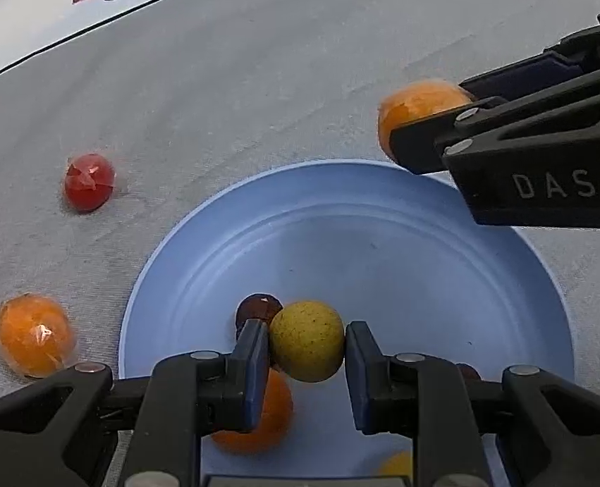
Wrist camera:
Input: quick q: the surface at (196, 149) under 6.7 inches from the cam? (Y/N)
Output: N
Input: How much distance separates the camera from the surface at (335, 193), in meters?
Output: The surface at (335, 193) sits about 0.281 meters away.
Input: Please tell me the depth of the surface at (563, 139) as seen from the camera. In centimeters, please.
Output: Roughly 8.7 centimeters.
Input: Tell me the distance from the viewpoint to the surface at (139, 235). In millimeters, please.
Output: That's 285 millimeters.
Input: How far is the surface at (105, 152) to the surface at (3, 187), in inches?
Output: It's about 2.8 inches.
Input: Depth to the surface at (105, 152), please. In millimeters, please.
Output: Depth: 319 millimeters.
